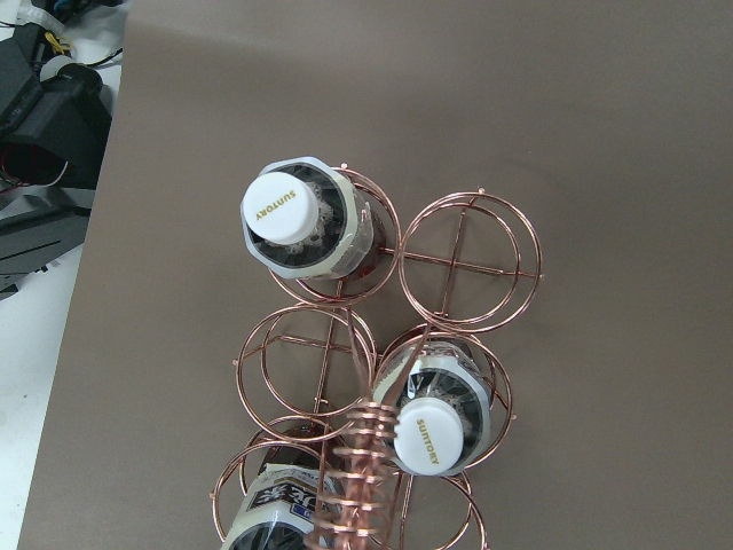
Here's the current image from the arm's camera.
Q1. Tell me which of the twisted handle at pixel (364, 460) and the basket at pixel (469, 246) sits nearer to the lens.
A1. twisted handle

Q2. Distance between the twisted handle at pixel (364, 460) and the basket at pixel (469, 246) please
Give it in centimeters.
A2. 22.2

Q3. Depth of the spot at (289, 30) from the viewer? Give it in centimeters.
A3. 44.1

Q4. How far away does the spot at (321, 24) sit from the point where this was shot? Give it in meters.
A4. 0.439

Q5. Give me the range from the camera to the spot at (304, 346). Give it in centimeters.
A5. 44.7

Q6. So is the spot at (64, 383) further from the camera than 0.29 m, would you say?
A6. yes

